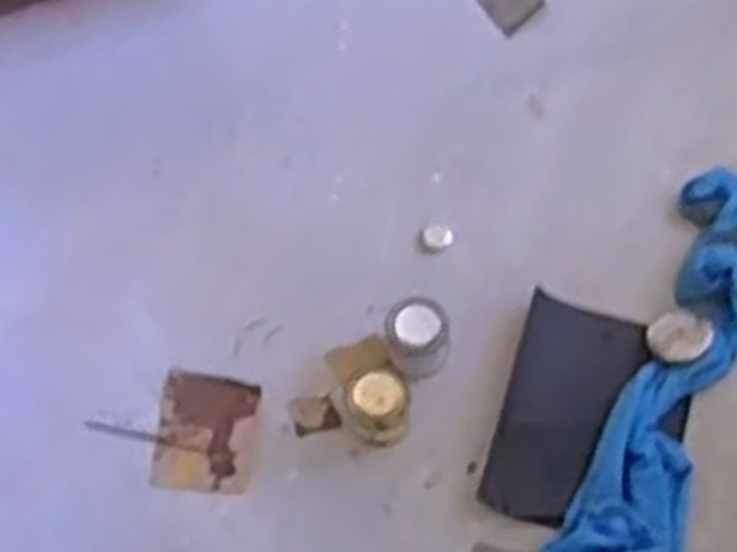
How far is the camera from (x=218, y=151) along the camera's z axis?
177.6 centimetres

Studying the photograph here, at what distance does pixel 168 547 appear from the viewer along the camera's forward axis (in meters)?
1.61

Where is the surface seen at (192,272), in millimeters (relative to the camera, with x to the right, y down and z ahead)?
(-219, -4, 1679)

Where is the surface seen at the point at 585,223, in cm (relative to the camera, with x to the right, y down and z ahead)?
(28.9, -7.1, 175.8)

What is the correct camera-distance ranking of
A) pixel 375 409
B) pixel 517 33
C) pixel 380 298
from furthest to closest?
1. pixel 517 33
2. pixel 380 298
3. pixel 375 409

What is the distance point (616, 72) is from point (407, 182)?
0.35 metres

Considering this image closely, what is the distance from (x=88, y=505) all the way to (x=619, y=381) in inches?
26.29

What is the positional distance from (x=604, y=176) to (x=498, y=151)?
0.487 feet

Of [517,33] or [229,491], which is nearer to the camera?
[229,491]

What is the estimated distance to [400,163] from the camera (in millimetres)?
1793

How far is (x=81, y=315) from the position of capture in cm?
165.5

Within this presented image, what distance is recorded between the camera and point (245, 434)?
165.0cm

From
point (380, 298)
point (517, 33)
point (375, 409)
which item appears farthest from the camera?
point (517, 33)

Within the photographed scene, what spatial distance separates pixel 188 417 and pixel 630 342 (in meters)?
0.56

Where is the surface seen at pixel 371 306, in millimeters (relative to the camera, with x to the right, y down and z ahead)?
(5, 40, 1721)

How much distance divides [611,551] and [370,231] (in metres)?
0.52

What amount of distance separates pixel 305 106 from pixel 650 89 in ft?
1.60

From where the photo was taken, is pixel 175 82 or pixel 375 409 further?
pixel 175 82

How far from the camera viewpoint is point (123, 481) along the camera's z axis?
1.63 meters

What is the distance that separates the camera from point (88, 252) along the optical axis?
5.473 feet

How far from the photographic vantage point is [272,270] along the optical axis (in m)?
1.71

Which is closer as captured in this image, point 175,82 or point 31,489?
point 31,489

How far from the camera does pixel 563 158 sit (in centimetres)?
181.4
